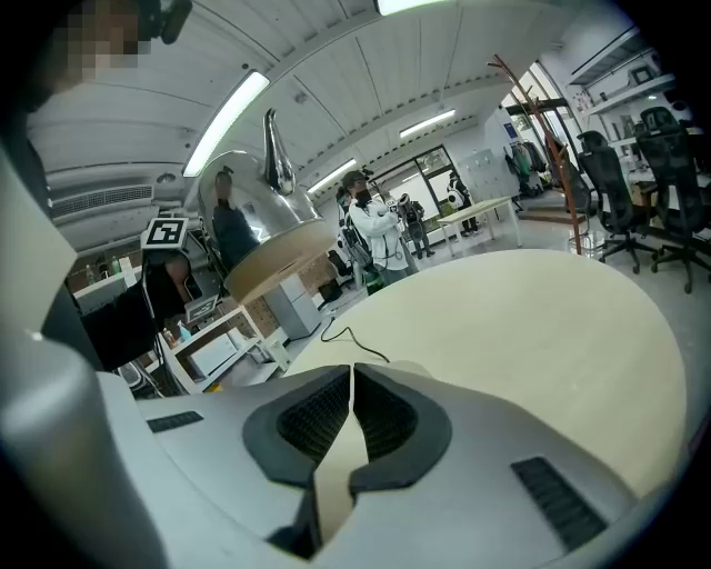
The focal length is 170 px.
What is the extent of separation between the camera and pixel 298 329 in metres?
2.80

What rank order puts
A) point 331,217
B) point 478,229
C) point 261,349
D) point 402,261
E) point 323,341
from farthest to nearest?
point 331,217
point 478,229
point 261,349
point 402,261
point 323,341

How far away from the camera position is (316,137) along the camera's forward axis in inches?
87.44

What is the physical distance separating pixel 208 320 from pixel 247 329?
0.96m

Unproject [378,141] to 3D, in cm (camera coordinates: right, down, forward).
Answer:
(54.8, -314.9, 314.6)

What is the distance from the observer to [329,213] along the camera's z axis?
492.4cm

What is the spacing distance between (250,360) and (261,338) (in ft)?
2.25

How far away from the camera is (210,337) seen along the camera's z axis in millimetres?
1798

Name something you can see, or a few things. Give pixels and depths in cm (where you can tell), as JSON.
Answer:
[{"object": "kettle", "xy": [250, 212], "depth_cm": 14.5}, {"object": "tabletop", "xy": [533, 335]}]

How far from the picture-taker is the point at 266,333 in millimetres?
2631

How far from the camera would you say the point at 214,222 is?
14.3 cm

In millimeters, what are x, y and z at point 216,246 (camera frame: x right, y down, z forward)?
(-147, -37, 147)

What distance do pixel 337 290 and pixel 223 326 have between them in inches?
112.82

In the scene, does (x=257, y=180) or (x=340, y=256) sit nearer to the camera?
(x=257, y=180)

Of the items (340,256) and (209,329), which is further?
(340,256)

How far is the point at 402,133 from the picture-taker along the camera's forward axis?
2521 mm

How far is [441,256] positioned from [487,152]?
3.10m

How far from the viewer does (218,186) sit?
14.1 cm
